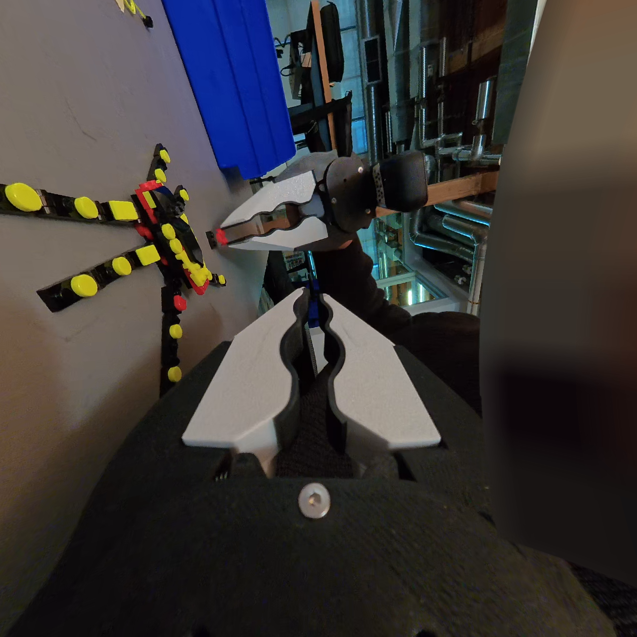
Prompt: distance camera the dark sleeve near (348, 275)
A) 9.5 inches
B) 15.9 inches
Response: B

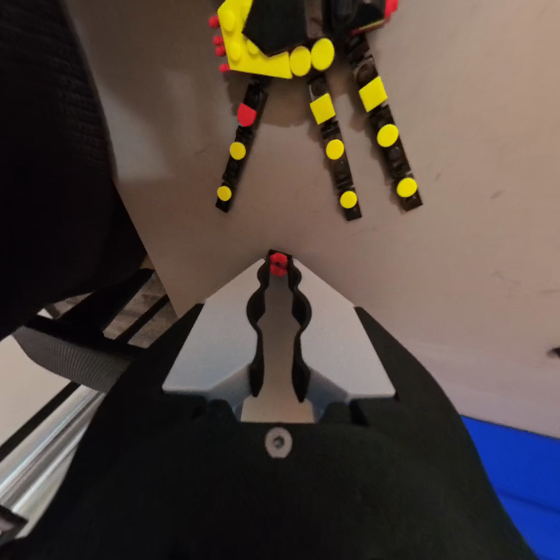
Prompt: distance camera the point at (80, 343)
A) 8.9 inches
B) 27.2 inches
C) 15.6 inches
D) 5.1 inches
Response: A

